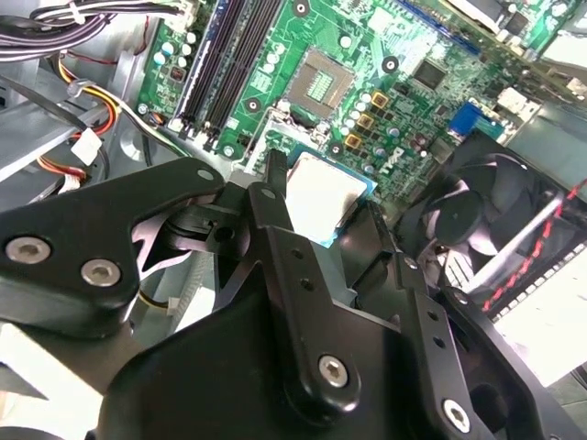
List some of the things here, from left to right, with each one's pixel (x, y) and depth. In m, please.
1. black cable bundle: [48, 31]; 0.198 m
2. green motherboard: [377, 88]; 0.271 m
3. black cooling fan: [481, 200]; 0.206 m

